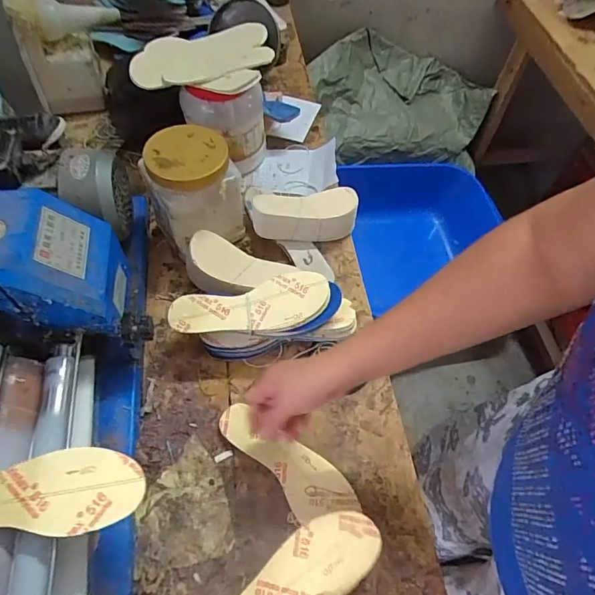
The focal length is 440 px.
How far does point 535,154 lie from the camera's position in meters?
1.63

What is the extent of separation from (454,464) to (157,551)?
1.388 feet

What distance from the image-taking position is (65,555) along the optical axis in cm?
44.3

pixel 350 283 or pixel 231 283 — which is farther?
pixel 350 283

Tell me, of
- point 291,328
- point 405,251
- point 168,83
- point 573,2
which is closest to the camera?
point 291,328

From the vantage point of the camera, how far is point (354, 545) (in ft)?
1.59

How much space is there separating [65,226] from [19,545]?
1.099 ft

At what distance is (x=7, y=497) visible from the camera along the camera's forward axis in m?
0.41

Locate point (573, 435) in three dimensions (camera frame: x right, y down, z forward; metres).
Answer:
(0.148, 0.074, 0.237)

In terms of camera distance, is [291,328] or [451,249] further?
[451,249]

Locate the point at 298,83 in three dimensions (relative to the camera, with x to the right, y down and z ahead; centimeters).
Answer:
(0.2, -50.7, 104.6)

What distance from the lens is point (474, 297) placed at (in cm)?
39.3

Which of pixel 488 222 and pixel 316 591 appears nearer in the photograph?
pixel 316 591

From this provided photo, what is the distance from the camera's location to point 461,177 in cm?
156.6

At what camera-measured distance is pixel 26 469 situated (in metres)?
0.42

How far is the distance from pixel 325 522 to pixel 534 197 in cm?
163.3

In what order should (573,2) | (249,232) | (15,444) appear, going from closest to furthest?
(15,444)
(249,232)
(573,2)

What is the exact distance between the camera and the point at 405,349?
0.42m

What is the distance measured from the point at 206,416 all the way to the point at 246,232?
32.8 centimetres

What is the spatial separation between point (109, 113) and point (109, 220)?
1.365ft

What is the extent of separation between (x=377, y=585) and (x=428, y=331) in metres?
0.32

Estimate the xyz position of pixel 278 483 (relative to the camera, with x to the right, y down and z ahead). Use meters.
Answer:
(-0.024, 0.235, 0.560)

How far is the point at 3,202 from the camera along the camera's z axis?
499 mm
